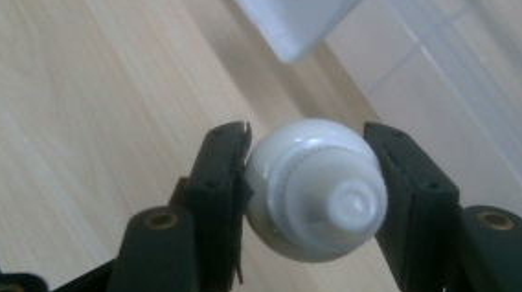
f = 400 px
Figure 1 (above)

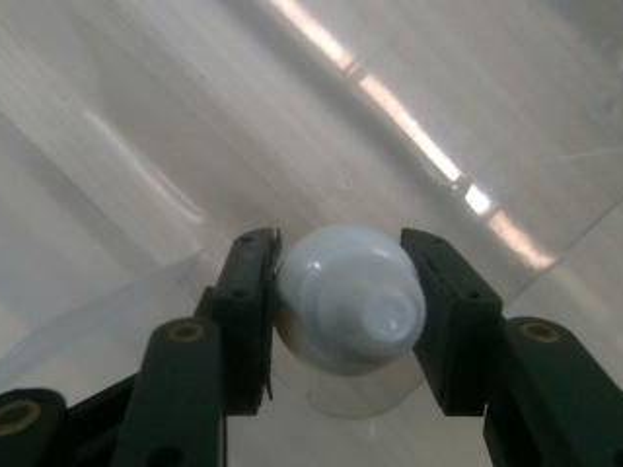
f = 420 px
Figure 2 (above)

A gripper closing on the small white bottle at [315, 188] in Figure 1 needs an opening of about 2.6 centimeters.
